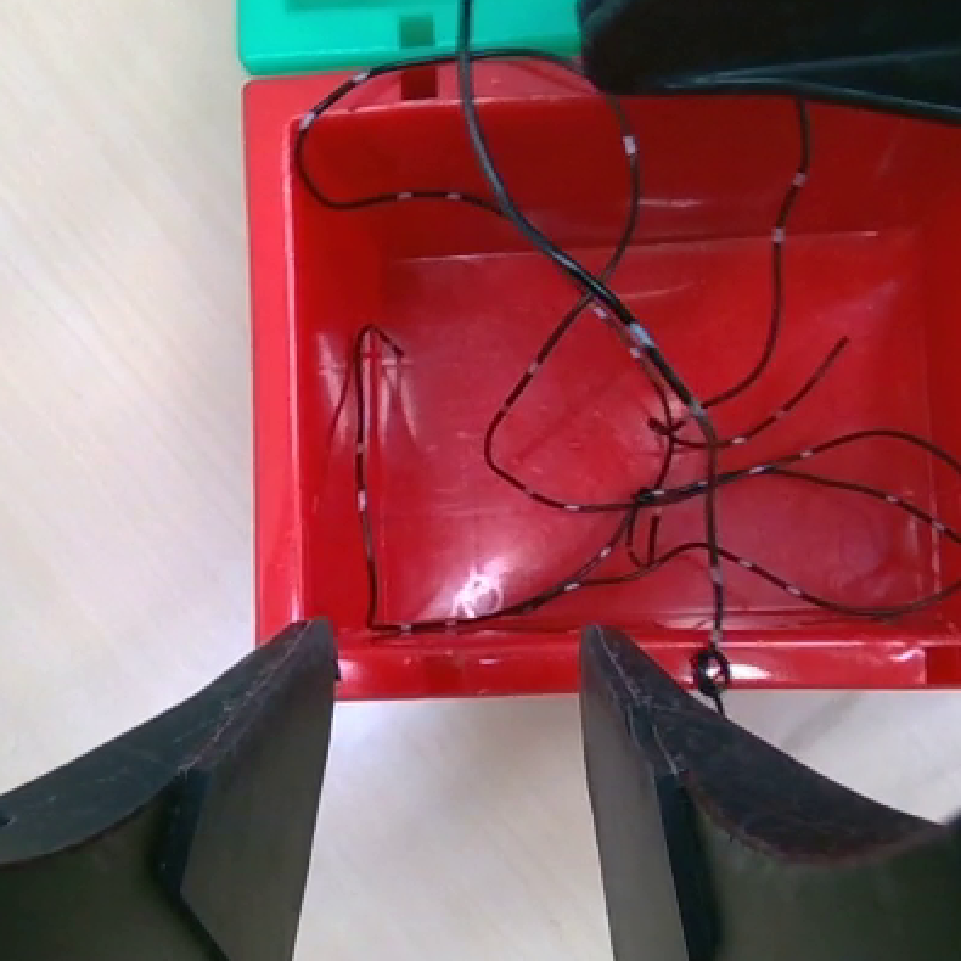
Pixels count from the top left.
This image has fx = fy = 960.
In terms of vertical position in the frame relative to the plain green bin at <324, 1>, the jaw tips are further down.
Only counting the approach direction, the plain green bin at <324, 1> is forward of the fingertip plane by 11.2 cm.
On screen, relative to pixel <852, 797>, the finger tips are higher.
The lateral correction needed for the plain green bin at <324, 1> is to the left.
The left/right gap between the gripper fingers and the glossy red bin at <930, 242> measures 11.7 cm right.
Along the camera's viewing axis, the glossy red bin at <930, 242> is 23.8 cm out.
